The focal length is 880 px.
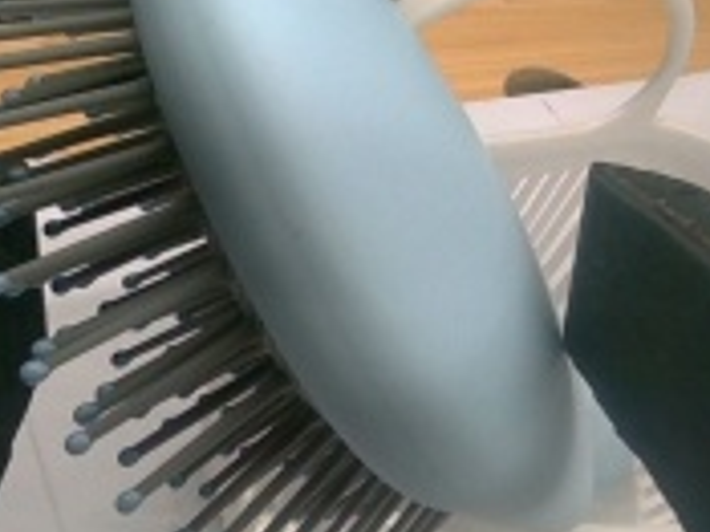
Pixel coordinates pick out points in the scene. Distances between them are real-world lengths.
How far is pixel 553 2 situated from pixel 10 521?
0.39 m

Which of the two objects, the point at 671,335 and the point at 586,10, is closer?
the point at 671,335

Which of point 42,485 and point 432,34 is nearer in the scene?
point 42,485

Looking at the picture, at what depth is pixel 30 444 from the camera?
0.22 meters

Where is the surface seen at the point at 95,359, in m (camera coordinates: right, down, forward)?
(-0.074, 0.027, 0.244)

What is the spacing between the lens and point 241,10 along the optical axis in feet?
0.29

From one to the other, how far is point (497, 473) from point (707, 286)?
0.03m

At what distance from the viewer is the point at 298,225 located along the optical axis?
9.0 centimetres

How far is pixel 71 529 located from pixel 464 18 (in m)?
0.32

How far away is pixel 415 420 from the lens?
89mm

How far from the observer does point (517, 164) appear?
21.4cm

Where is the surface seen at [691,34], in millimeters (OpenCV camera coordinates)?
(70, -48, 193)

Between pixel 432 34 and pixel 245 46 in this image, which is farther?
pixel 432 34

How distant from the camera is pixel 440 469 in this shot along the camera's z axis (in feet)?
0.32

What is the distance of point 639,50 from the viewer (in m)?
0.47

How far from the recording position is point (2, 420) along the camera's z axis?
0.09 metres

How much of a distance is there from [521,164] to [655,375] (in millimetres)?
122
